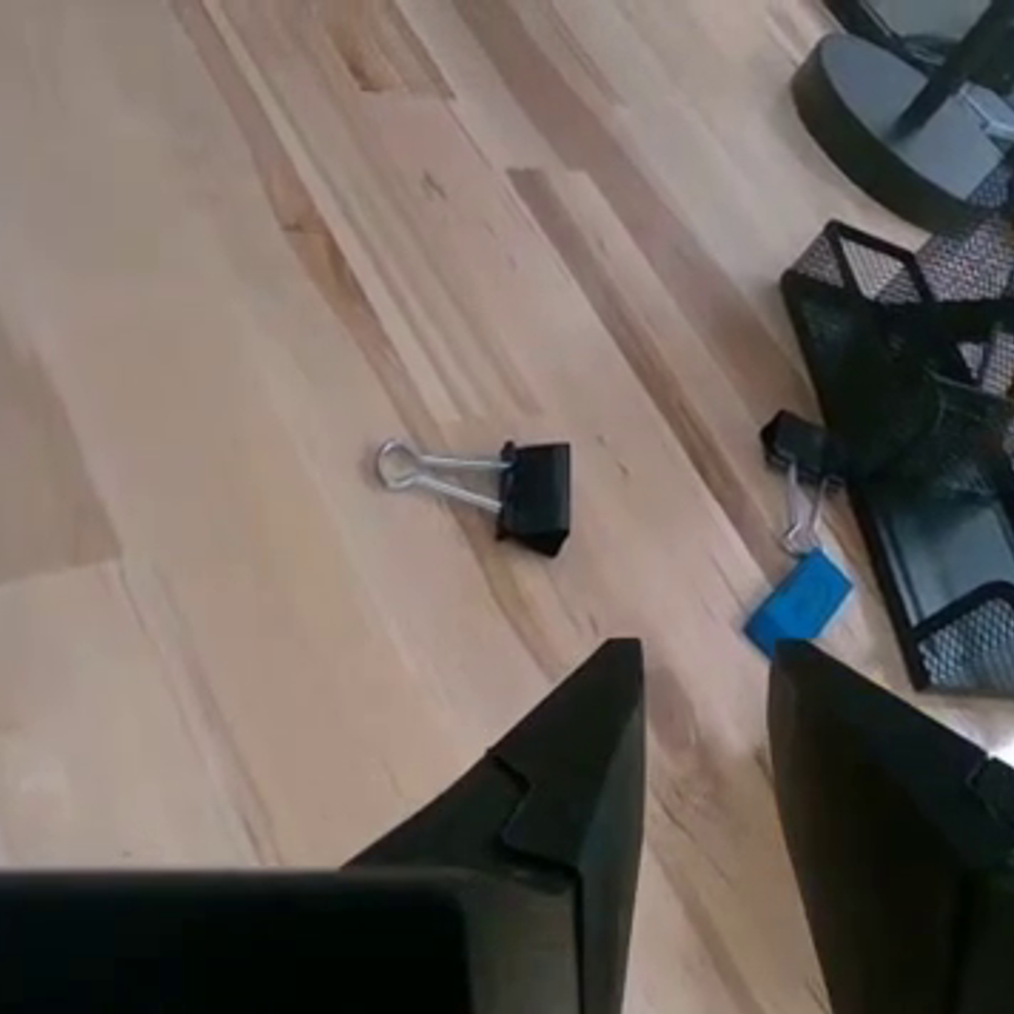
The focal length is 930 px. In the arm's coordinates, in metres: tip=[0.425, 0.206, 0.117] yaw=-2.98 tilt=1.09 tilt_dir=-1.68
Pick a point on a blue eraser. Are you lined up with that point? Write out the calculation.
Blue eraser: at (801, 605)
Where the gripper would land if lowered vertically: (418, 923)
Offset right in the image ≈ 0.110 m
Offset up in the image ≈ 0.110 m
Image right, in the arm's axes = (cos(yaw), sin(yaw)) = (cos(-2.98), sin(-2.98)) = (-0.987, -0.161)
Image up, in the arm's axes = (-sin(yaw), cos(yaw)) = (0.161, -0.987)
Move = offset right × image right + offset up × image up = 0.110 × (-0.987, -0.161) + 0.110 × (0.161, -0.987) = (-0.091, -0.126) m
Target = tip + move = (0.425, 0.206) + (-0.091, -0.126) = (0.334, 0.080) m
Length of the move = √((-0.091)² + (-0.126)²) = 0.155 m
Lined up (within 0.02 m)? 0.155 ≥ 0.02, so no
